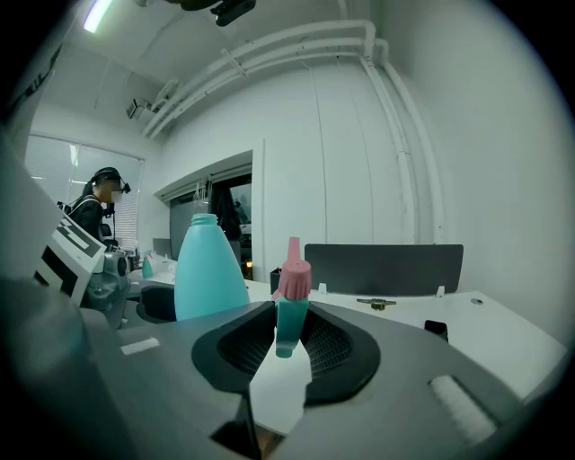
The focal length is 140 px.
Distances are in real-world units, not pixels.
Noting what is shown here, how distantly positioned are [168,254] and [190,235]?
1.758m

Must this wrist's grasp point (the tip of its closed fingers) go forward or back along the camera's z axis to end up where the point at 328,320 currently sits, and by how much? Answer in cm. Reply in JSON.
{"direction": "back", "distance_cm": 3.6}

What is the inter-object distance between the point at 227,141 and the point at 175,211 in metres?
1.604

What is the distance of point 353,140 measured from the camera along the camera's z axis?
772mm

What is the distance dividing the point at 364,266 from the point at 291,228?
1.708ft

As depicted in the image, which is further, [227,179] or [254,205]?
[227,179]

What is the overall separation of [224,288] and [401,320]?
57.6 cm

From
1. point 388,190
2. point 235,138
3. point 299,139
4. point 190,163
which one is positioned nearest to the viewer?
point 388,190

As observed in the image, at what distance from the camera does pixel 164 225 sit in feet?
6.041

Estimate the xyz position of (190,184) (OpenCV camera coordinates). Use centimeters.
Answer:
(-125.7, -59.3, 146.6)

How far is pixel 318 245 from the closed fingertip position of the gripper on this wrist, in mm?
543

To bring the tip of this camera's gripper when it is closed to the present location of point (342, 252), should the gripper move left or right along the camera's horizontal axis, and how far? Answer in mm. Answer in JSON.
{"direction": "right", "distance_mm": 255}

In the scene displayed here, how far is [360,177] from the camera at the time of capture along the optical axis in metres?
0.774

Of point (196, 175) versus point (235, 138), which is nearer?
point (235, 138)

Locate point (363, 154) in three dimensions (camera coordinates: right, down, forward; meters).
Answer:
(0.497, -0.508, 0.759)

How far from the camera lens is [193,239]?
0.364 ft

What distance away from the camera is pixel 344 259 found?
0.585 m

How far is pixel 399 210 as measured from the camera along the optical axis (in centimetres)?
70.4

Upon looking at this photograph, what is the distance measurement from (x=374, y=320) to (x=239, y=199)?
5.472 ft

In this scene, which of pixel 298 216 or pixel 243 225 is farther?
pixel 243 225

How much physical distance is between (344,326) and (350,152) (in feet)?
3.287

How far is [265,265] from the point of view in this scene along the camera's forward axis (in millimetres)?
988

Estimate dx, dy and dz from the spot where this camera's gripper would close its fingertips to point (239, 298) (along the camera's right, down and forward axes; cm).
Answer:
(-4.0, 1.2, 1.2)

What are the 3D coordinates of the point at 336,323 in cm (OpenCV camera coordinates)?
(2.7, 5.2, 6.5)

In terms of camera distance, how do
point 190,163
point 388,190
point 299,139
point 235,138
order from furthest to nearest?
point 190,163
point 235,138
point 299,139
point 388,190

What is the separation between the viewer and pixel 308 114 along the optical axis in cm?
85.7

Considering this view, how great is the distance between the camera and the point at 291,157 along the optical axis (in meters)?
0.910
